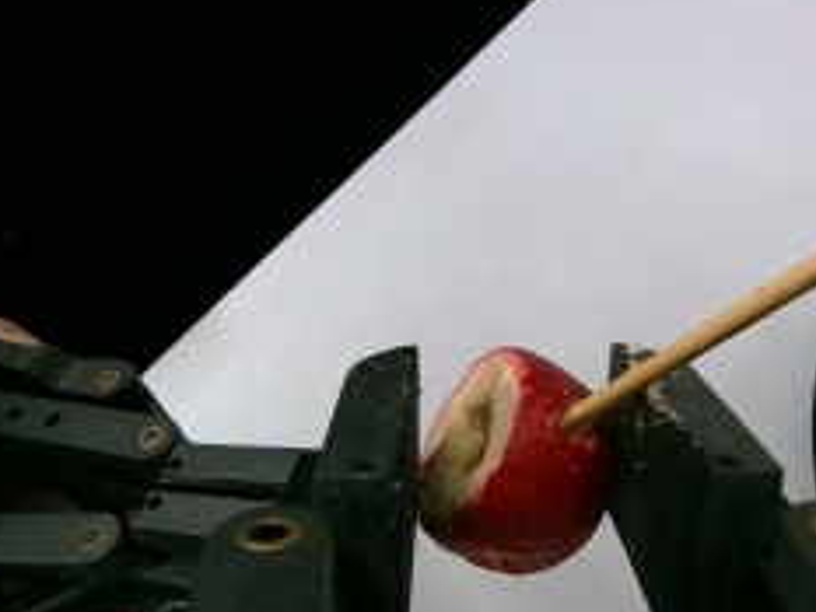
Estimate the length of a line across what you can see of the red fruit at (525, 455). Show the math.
Physical size ≈ 2.5 cm
Edges: (472, 561), (566, 374)
Size in pixels = √((566 - 472)² + (561 - 374)²) = 209 px
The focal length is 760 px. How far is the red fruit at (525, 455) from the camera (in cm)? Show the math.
Depth = focal length × physical size / size in pixels = 760 × 2.5 / 209 = 9.1 cm
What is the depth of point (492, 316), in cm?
28.1
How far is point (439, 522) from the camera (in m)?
0.09
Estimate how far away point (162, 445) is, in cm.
15.1
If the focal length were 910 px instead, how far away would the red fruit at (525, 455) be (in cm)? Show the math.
Depth = focal length × physical size / size in pixels = 910 × 2.5 / 209 = 10.9 cm
